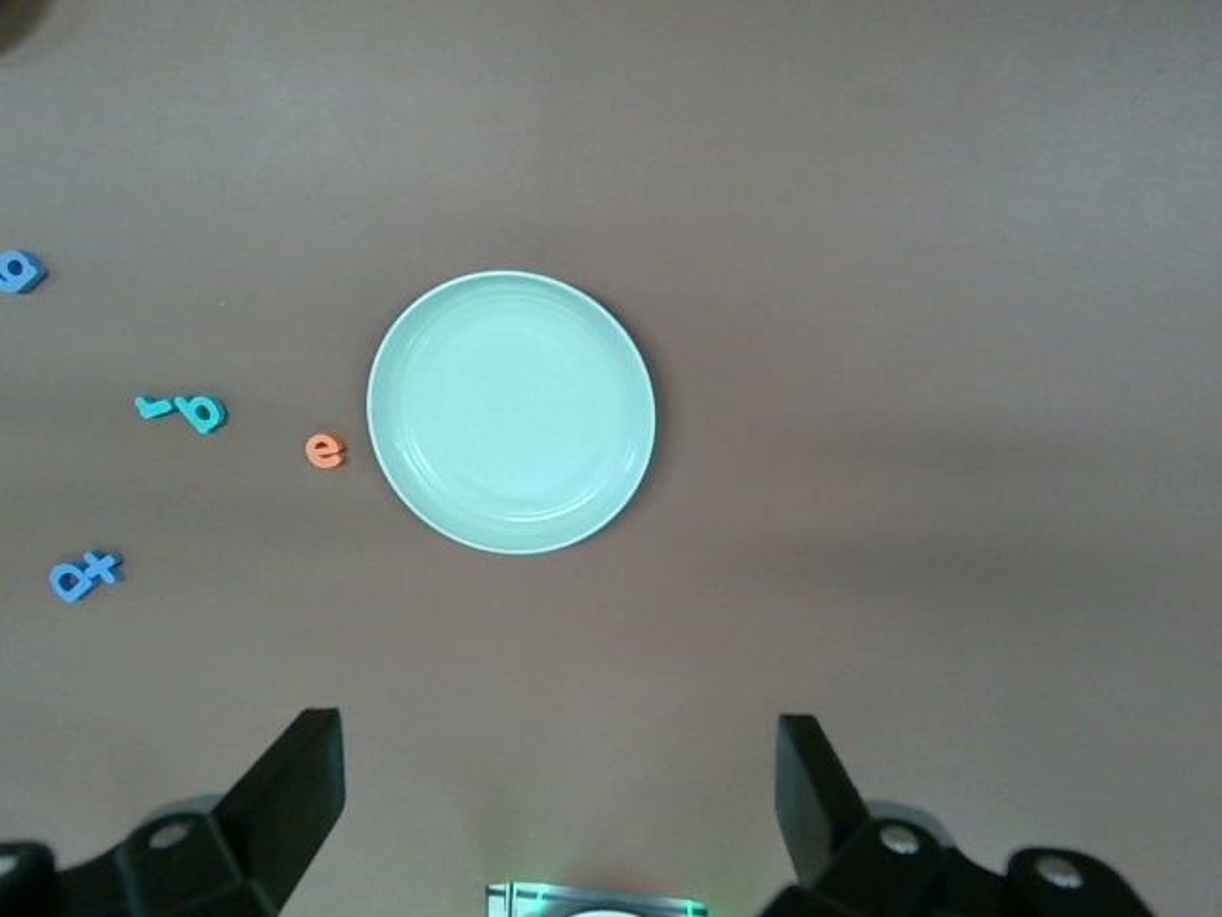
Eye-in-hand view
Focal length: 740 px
The physical width of the blue plate comes out to 197 millimetres.
